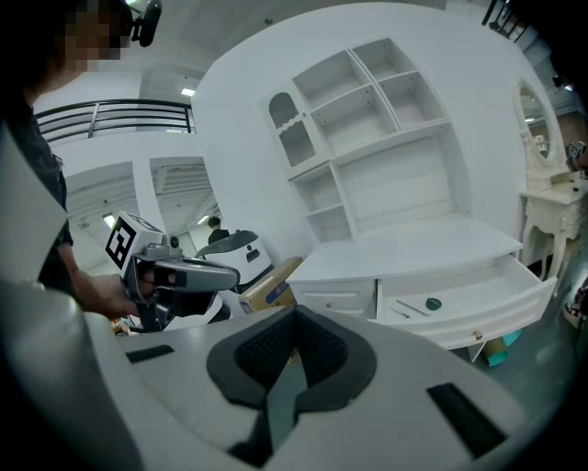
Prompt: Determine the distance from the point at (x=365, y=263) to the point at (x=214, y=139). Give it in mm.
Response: Just about 2173 mm.

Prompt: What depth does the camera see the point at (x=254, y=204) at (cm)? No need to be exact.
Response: About 144 cm.

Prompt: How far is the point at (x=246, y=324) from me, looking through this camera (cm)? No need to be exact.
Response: Its depth is about 7 cm.

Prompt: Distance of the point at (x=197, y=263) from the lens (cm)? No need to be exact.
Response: Roughly 19 cm.

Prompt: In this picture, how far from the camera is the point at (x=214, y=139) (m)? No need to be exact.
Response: 1.47 m from the camera.

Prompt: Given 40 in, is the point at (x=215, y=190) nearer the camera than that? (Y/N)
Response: N.

